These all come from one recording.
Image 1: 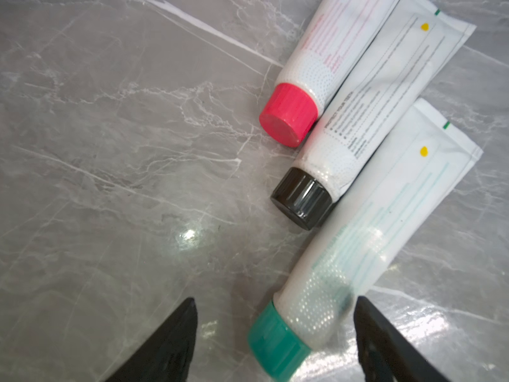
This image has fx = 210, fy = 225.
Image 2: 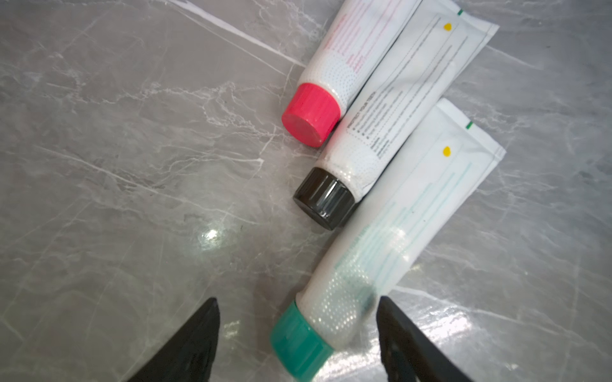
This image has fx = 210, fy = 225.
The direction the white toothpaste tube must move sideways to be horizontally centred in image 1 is left.
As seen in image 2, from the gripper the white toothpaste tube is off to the right.
